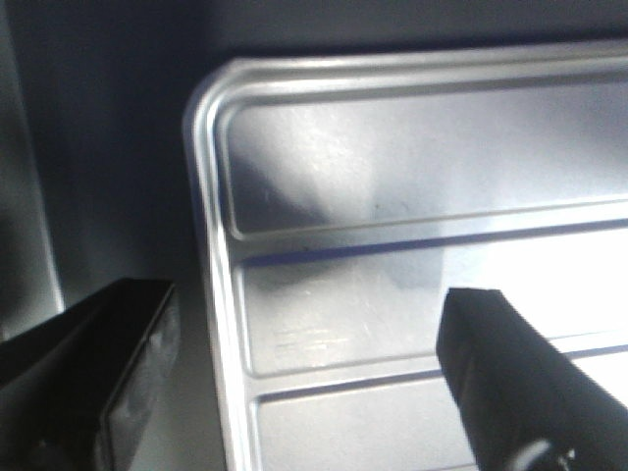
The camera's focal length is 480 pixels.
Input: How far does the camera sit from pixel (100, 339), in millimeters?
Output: About 89 millimeters
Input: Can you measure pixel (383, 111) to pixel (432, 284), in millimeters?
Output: About 55 millimeters
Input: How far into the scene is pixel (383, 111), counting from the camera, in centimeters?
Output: About 13.5 centimeters
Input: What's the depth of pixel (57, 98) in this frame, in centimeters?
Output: About 12.4 centimeters
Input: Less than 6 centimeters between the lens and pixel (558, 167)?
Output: No
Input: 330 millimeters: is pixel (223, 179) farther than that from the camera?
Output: No
